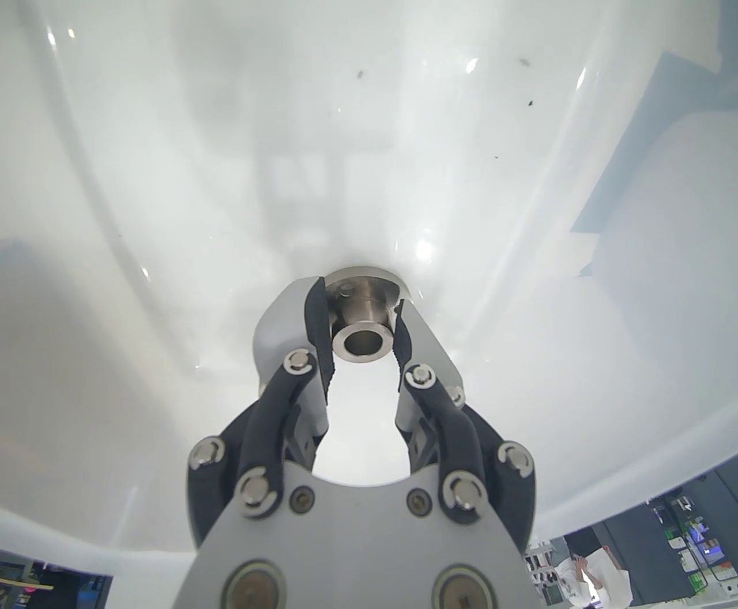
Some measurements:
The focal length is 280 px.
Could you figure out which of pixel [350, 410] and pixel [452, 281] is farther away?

Pixel [350, 410]

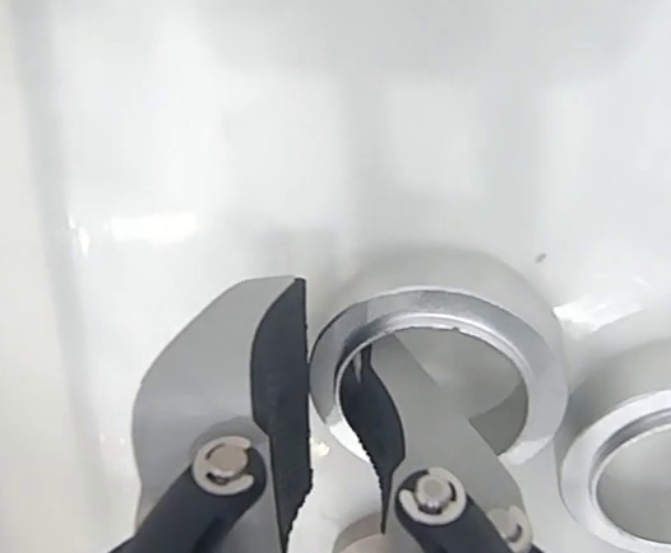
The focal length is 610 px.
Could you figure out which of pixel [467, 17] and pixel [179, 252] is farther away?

Pixel [179, 252]

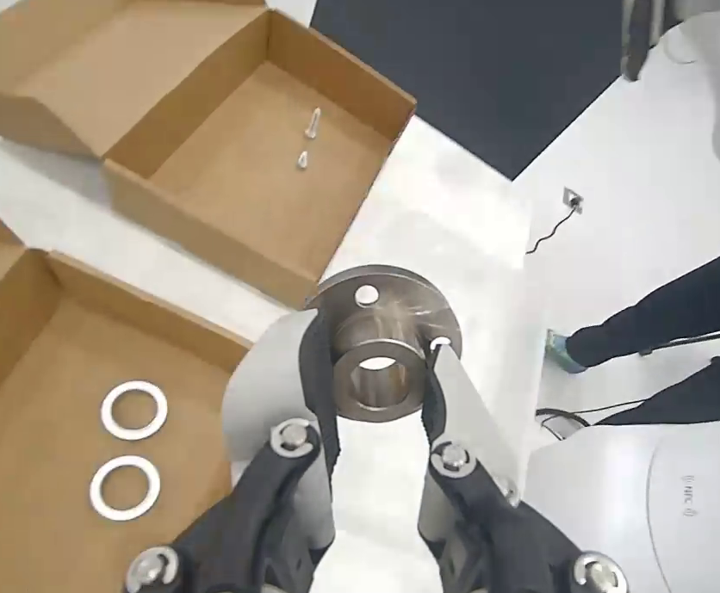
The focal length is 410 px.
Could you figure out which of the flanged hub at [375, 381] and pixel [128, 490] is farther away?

Pixel [128, 490]

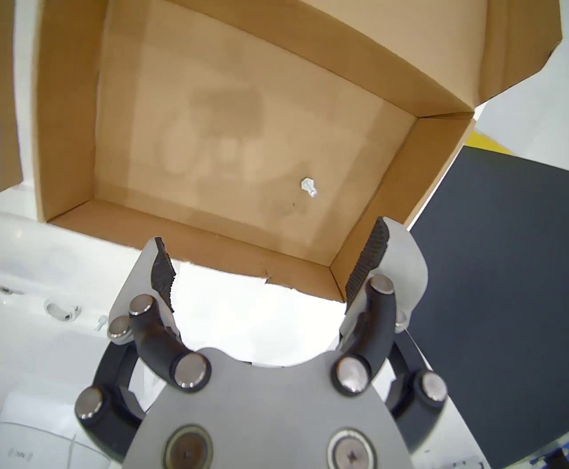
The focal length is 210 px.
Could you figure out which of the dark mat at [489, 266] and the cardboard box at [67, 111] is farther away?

The dark mat

